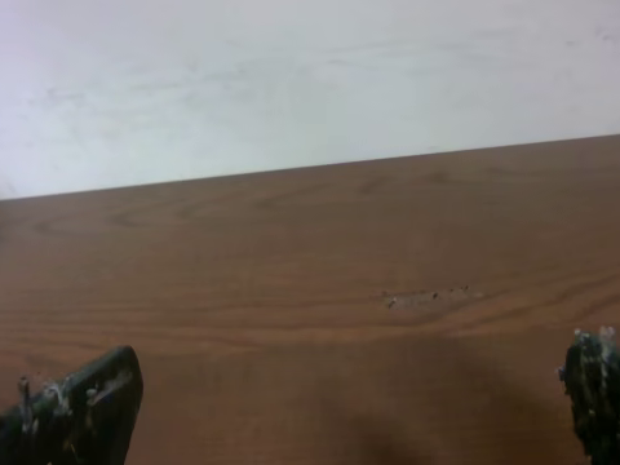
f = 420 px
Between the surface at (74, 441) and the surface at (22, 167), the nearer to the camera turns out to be the surface at (74, 441).
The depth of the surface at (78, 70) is 58.8 cm.
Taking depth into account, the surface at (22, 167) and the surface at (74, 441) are 73.7 cm apart.
